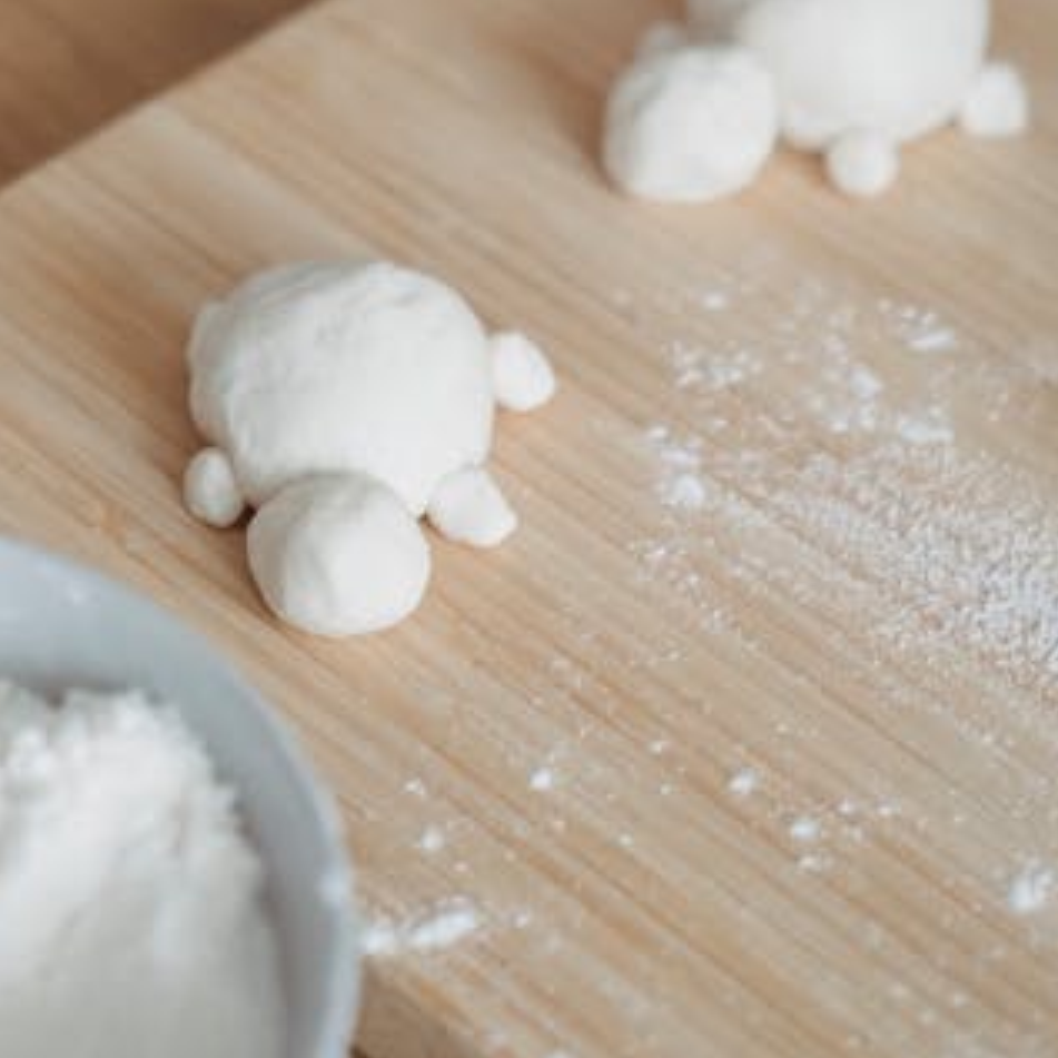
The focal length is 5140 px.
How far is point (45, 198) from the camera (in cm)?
79.5
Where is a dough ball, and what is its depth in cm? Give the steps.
Location: (342, 378)
Opposite edges: (191, 365), (492, 392)
Apparent size = √((492 - 191)² + (392 - 365)²) = 302 px
Physical size ≈ 4.4 cm
Distance from the camera = focal length × physical size / apparent size = 5140 × 4.4 / 302 = 74.9 cm
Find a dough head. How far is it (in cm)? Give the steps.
Location: (338, 555)
Opposite edges: (248, 535), (425, 575)
Apparent size = √((425 - 248)² + (575 - 535)²) = 181 px
Physical size ≈ 2.6 cm
Distance from the camera = focal length × physical size / apparent size = 5140 × 2.6 / 181 = 73.8 cm
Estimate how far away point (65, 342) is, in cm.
77.2
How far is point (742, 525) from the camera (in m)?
0.750
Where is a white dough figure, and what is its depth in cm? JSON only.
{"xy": [816, 48], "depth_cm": 80.7}
